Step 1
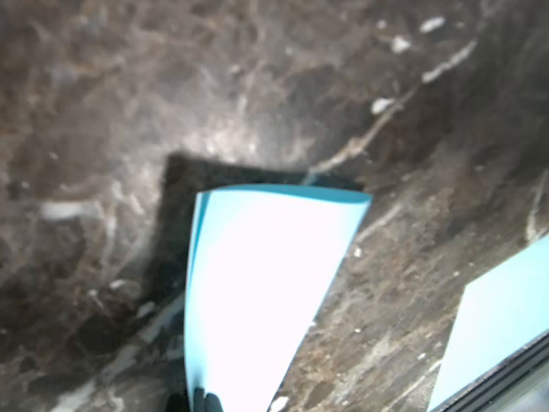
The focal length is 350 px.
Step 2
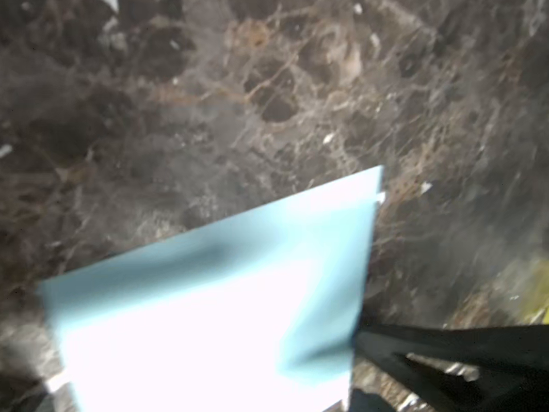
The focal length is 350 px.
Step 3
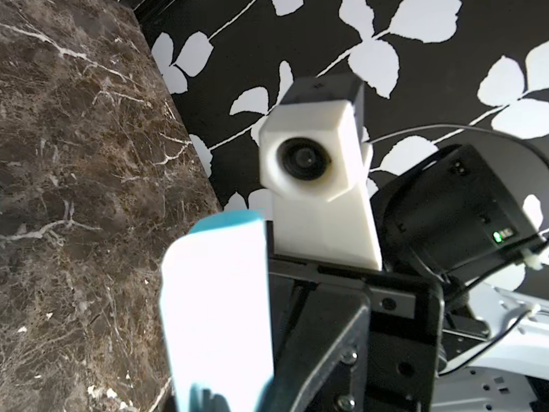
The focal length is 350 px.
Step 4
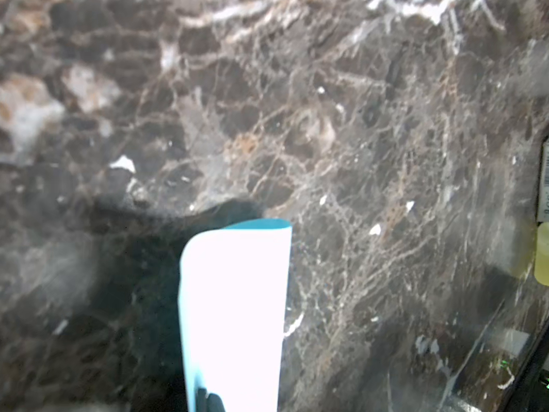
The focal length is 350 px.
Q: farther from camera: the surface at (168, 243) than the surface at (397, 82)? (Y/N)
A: N
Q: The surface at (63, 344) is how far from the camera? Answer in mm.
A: 67 mm
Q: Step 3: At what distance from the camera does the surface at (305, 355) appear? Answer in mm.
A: 120 mm
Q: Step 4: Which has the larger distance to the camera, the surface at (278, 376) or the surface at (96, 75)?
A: the surface at (278, 376)
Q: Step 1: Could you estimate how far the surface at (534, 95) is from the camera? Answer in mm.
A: 132 mm
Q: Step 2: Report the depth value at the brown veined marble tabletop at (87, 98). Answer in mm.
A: 67 mm
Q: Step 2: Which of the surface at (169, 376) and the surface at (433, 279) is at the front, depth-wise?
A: the surface at (169, 376)
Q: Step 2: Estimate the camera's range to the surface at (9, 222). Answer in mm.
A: 64 mm
